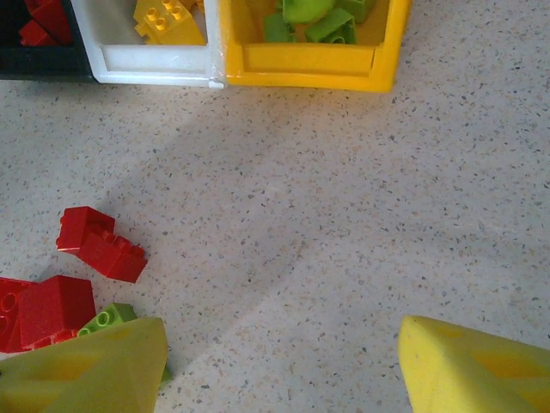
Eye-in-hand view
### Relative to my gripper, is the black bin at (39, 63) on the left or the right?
left

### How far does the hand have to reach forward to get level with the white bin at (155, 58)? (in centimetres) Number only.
21.6

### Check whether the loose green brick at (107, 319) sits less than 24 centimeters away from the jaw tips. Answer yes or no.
Yes

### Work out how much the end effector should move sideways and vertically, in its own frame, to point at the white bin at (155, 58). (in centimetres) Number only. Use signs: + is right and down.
-9.6, -6.3

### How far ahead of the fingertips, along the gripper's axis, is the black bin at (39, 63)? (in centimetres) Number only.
25.2

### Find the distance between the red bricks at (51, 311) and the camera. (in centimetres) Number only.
21.8

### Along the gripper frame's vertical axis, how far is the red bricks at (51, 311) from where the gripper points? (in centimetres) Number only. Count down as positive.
8.3

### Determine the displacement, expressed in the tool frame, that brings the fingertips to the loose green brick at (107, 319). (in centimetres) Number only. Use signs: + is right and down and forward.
-11.1, 8.7, 9.4

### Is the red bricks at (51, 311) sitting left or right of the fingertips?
left

